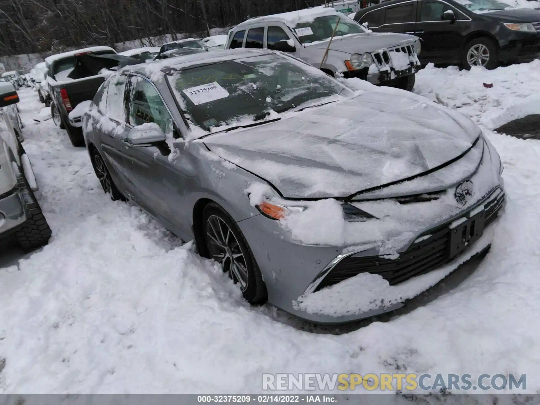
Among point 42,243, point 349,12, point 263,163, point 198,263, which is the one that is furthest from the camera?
point 349,12

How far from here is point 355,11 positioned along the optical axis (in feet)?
57.5

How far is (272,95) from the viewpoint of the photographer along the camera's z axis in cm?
336

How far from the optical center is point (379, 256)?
6.92 feet

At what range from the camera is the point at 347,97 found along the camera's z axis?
11.7ft

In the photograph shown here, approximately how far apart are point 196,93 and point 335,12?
19.0ft

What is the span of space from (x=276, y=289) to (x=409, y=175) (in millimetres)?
1015

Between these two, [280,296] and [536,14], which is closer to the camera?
[280,296]

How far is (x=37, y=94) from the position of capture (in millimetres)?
21844

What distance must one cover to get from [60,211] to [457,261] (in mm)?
4409

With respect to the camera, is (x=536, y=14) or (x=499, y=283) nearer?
(x=499, y=283)

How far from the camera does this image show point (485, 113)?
5.86 meters

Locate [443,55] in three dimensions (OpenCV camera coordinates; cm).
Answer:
(370, -312, 845)

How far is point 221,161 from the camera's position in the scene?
2613 mm

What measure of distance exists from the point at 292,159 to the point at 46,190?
14.9 ft

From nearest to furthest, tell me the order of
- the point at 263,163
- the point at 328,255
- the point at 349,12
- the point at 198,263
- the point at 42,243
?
the point at 328,255, the point at 263,163, the point at 198,263, the point at 42,243, the point at 349,12

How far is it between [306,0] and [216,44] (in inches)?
883

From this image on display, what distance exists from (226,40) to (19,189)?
21.1 feet

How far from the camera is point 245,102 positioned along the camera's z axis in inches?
127

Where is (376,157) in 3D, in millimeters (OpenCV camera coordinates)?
(642, -270, 2387)

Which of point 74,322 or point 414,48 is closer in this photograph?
point 74,322

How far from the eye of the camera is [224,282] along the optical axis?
9.57 feet

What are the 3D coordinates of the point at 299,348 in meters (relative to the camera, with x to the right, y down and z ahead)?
(0.16, 0.81, 2.22)
